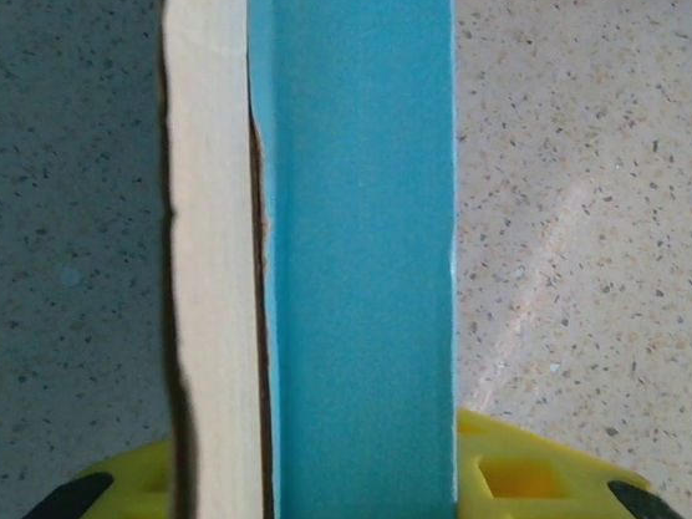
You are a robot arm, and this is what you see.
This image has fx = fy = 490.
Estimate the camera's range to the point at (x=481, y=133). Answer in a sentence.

The point at (x=481, y=133) lies at roughly 20.1 centimetres from the camera.

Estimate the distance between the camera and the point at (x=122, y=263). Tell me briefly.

The depth of the point at (x=122, y=263) is 18.2 centimetres.

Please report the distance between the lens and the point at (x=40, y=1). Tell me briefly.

The point at (x=40, y=1) sits 18.5 centimetres from the camera.

